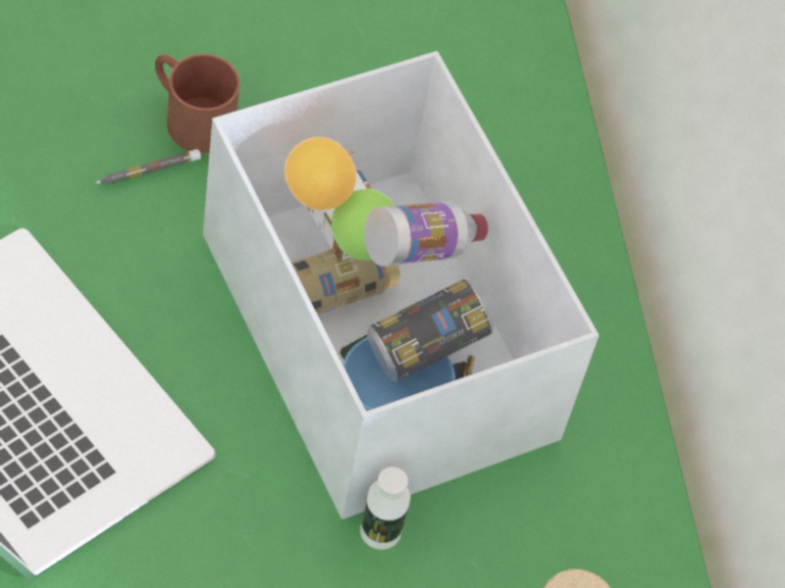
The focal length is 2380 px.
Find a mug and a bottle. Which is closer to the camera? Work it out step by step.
Mug: at (197, 97), depth ≈ 274.4 cm
Bottle: at (421, 232), depth ≈ 244.1 cm
Comparison: 244.1 < 274.4
Answer: bottle
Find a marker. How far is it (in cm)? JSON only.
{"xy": [151, 167], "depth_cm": 267.8}
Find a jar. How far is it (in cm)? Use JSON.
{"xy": [342, 279], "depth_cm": 256.8}
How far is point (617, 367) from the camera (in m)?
2.62
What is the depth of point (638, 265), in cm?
278.4
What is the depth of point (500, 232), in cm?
252.4
